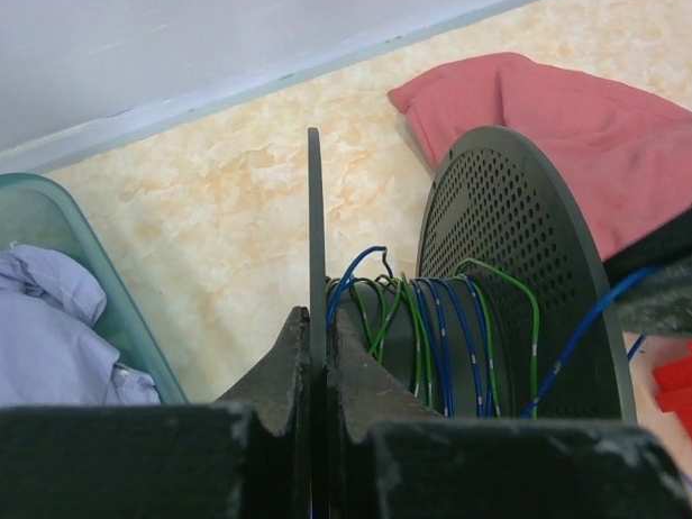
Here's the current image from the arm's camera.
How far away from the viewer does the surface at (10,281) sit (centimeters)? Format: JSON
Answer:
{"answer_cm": 42.5}
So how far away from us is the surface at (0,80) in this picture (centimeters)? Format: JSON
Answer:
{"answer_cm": 44.9}
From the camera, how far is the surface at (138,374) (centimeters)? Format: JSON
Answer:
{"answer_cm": 38.6}
